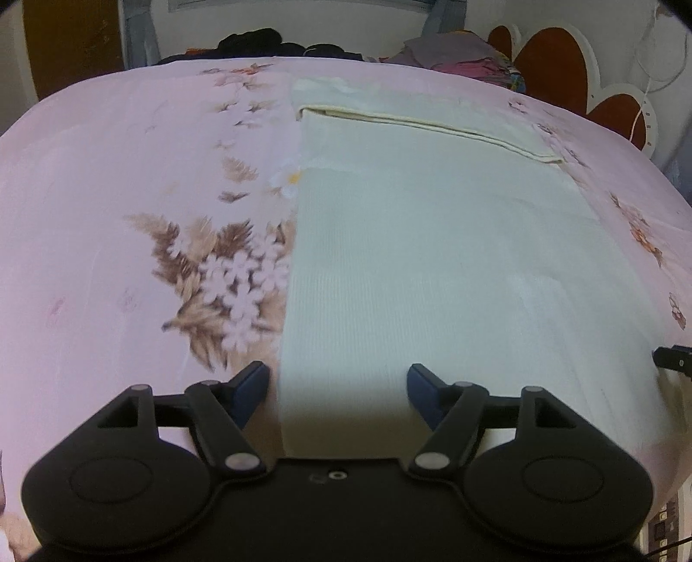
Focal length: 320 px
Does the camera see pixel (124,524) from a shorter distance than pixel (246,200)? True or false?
true
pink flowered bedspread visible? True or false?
true
